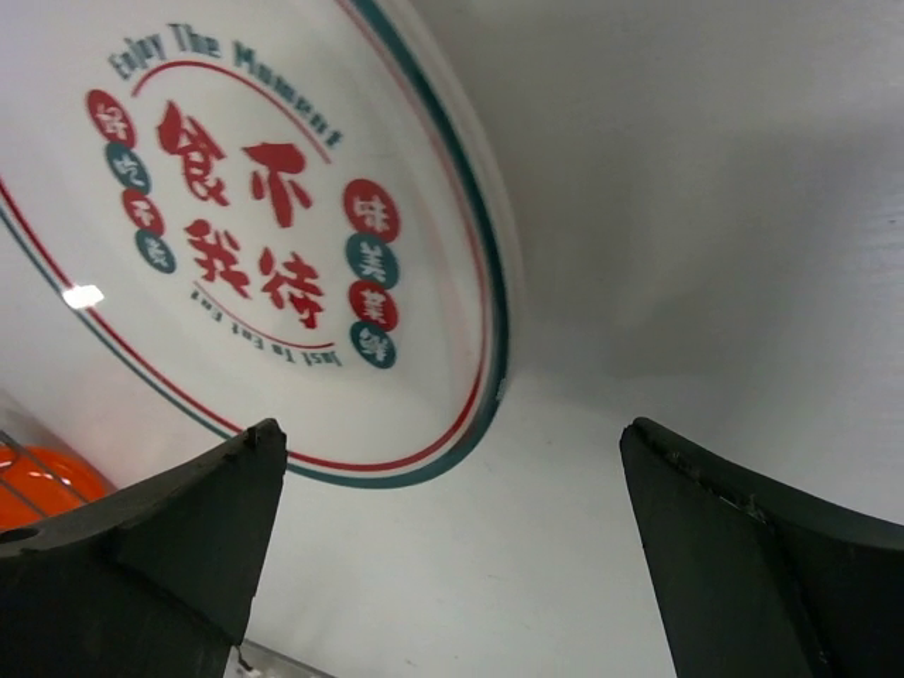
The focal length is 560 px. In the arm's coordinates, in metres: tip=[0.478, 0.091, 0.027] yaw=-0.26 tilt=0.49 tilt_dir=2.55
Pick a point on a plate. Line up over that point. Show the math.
Plate: pixel (256, 194)
Where the gripper would land: (504, 350)
Error right in the image ~ -0.083 m
Error up in the image ~ 0.039 m
Image right, in the arm's axes = (cos(yaw), sin(yaw)) = (cos(-0.26), sin(-0.26)) = (0.966, -0.257)
Image up, in the arm's axes = (-sin(yaw), cos(yaw)) = (0.257, 0.966)
Move = error right * image right + error up * image up = -0.083 * (0.966, -0.257) + 0.039 * (0.257, 0.966) = (-0.070, 0.059) m
New position = tip + move = (0.478, 0.091) + (-0.070, 0.059) = (0.408, 0.150) m
Length of the move = sqrt((-0.070)**2 + 0.059**2) = 0.092 m
Lined up already (within 0.02 m)? 0.092 >= 0.02, so no
